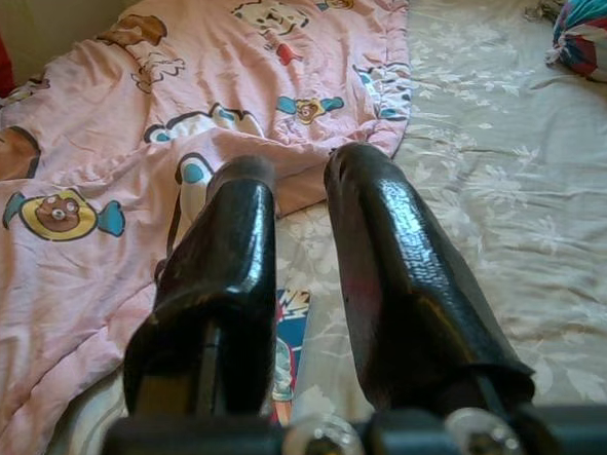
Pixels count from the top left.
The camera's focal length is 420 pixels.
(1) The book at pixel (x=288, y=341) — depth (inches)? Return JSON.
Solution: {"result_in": 16.3}
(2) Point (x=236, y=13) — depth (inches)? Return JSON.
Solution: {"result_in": 38.4}
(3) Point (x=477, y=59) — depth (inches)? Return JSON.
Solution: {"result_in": 36.0}
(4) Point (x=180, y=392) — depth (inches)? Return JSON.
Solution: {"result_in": 2.7}
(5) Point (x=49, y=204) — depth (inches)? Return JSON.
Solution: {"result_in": 18.3}
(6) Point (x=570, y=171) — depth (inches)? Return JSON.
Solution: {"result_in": 25.8}
